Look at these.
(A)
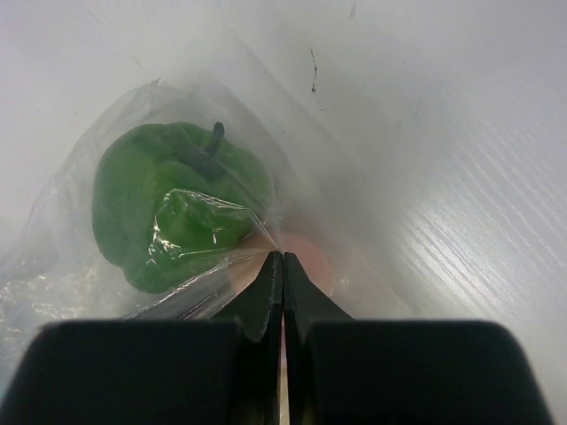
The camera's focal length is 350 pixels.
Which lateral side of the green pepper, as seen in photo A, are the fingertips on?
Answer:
Right.
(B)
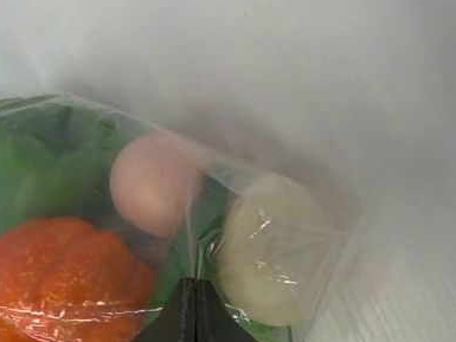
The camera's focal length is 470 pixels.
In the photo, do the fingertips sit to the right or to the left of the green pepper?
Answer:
Right.
